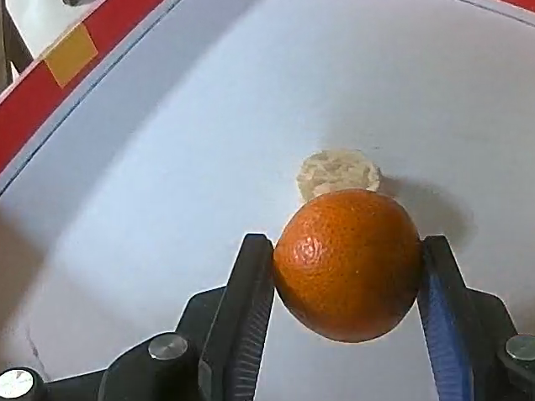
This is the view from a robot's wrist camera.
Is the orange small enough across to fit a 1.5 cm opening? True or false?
false
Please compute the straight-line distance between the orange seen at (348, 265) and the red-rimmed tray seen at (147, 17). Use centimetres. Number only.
18.1
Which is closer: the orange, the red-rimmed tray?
orange
